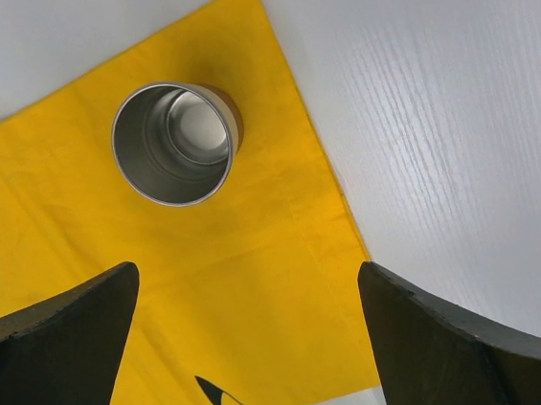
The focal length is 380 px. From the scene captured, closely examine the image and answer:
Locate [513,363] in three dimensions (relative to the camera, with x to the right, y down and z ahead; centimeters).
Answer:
(4.1, 2.7, 6.3)

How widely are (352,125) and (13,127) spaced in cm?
29.0

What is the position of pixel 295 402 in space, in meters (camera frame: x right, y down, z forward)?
(0.027, 0.217, 0.397)

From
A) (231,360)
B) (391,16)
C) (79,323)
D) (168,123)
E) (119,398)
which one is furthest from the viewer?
(119,398)

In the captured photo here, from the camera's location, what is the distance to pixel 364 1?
0.268m

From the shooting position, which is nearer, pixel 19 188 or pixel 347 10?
pixel 347 10

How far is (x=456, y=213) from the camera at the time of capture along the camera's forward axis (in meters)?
0.313

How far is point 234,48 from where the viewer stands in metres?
0.284

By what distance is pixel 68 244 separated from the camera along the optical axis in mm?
355

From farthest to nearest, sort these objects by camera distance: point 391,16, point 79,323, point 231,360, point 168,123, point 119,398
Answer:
point 119,398 → point 231,360 → point 168,123 → point 391,16 → point 79,323

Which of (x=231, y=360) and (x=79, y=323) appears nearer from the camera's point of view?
(x=79, y=323)

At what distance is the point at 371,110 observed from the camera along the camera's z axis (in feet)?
0.958

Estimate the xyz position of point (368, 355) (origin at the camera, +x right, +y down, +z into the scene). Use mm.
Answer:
(97, 152, 368)

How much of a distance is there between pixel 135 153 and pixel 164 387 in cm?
28.6

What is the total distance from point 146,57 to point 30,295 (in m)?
0.278

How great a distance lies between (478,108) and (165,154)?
9.46 inches

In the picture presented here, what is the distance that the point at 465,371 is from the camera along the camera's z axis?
0.250ft

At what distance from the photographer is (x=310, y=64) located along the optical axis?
11.19 inches

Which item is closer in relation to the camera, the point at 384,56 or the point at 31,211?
the point at 384,56

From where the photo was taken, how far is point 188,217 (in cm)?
33.4

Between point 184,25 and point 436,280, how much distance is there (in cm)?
29.7

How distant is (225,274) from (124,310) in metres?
0.222

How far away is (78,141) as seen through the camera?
319 mm
